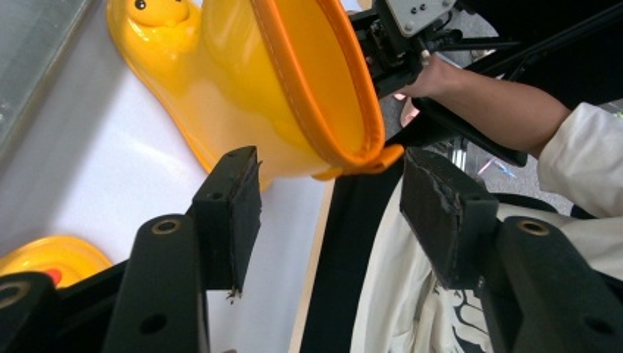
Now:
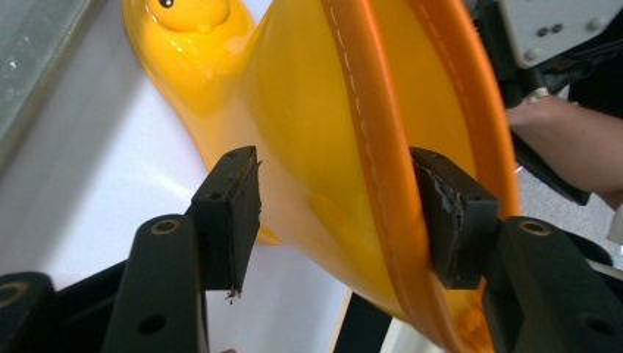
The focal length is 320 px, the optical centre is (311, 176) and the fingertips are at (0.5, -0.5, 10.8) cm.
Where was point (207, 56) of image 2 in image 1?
[175, 45]
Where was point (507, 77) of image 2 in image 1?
[406, 48]
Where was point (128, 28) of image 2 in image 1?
[111, 31]
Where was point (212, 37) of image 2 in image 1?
[177, 30]
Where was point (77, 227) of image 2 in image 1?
[79, 186]
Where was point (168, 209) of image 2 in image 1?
[154, 172]
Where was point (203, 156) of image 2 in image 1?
[180, 129]
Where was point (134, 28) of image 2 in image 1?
[116, 30]
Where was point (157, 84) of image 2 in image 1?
[137, 72]
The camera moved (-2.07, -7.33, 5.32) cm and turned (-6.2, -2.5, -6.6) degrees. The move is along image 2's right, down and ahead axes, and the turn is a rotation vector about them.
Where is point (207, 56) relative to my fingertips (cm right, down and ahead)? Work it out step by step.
Same point in image 1: (175, 45)
Lens distortion: small
Corrected for the turn = (175, 45) rotated by (6.2, 2.5, 6.6) degrees = (203, -10)
Shift in y = -10 − 56 = -66 px
Pixels from centre = -10 − 176 = -186 px
Depth = (focal length × move down − pixels from centre × move ahead) ÷ shift = (320 × (-7.33) − (-186) × 5.32) ÷ (-66) = (-2345.6 − (-989.52)) ÷ (-66) = -1356.08 ÷ (-66) = 20.5 cm
Right of the camera = (x − centre x) × depth ÷ focal length = (207 − 311) × 20.5 ÷ 320 = -6.7 cm
Down from the camera = (y − centre y) × depth ÷ focal length = (56 − 176) × 20.5 ÷ 320 = -7.7 cm
Offset = (right, down, depth) − fingertips = (-6.7, -7.7, 20.5) − (0.5, -0.5, 10.8) = (-7.2, -7.2, 9.7) cm
Would the fingertips close on that exact spot? no
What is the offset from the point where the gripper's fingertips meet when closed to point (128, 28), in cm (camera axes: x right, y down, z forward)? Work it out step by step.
Same point in image 1: (111, 31)
Lens distortion: small
Corrected for the turn = (111, 31) rotated by (6.2, 2.5, 6.6) degrees = (139, -31)
Shift in y = -31 − 28 = -59 px
Pixels from centre = -31 − 176 = -207 px
Depth = (focal length × move down − pixels from centre × move ahead) ÷ shift = (320 × (-7.33) − (-207) × 5.32) ÷ (-59) = (-2345.6 − (-1101.24)) ÷ (-59) = -1244.36 ÷ (-59) = 21.1 cm
Right of the camera ≈ -12.2 cm
Down from the camera ≈ -9.9 cm
Offset = (right, down, depth) − fingertips = (-12.2, -9.9, 21.1) − (0.5, -0.5, 10.8) = (-12.7, -9.4, 10.3) cm
Would the fingertips close on that exact spot? no
